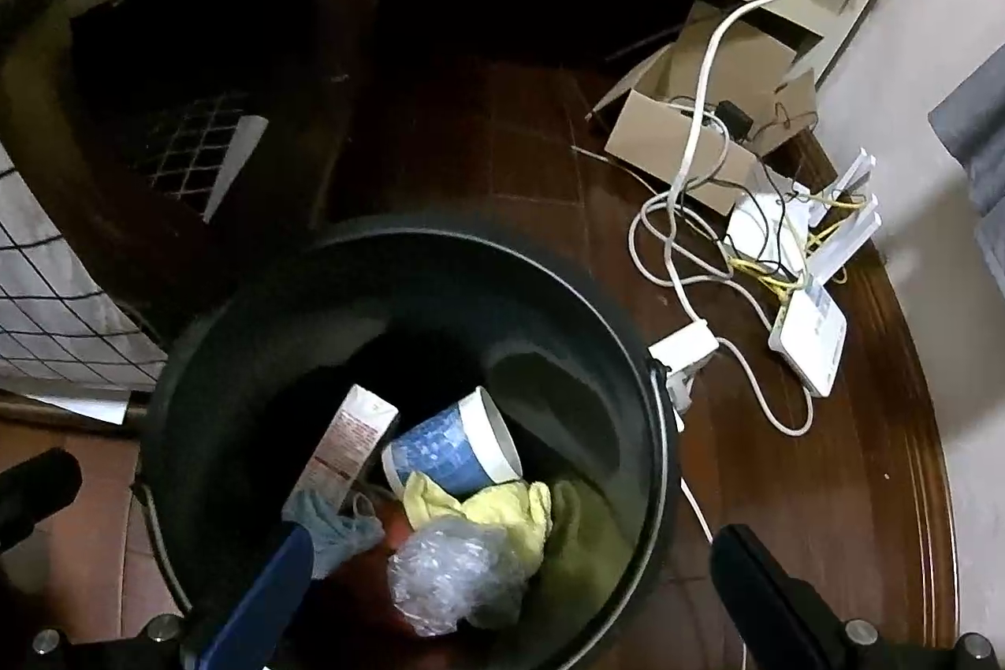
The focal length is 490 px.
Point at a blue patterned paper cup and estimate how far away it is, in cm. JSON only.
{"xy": [450, 450], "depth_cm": 32.0}
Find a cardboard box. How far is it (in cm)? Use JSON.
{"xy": [671, 135], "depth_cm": 55.0}
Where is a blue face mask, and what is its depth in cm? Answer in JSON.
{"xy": [336, 529], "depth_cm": 28.9}
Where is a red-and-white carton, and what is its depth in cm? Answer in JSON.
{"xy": [355, 434], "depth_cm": 32.5}
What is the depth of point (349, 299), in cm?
26.9
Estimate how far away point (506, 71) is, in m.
0.702
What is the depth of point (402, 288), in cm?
27.5
